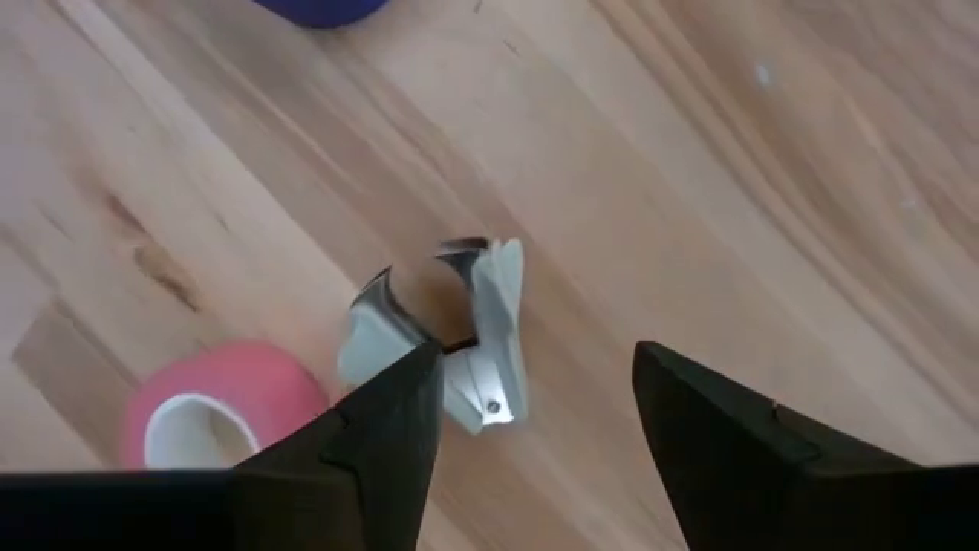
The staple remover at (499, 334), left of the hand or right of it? Left.
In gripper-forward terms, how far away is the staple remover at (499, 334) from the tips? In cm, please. 2.1 cm.
